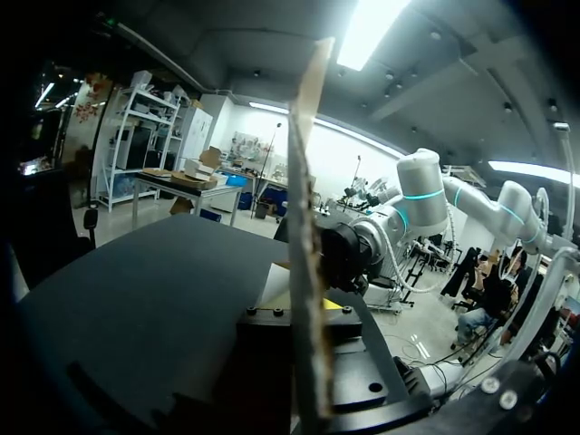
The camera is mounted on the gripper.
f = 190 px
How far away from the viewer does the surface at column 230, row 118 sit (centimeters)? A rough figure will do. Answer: 429
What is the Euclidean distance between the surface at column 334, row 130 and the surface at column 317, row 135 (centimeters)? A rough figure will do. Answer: 49
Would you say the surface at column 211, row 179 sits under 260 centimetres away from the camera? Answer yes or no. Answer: Yes
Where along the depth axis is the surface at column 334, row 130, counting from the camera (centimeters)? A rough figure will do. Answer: 452
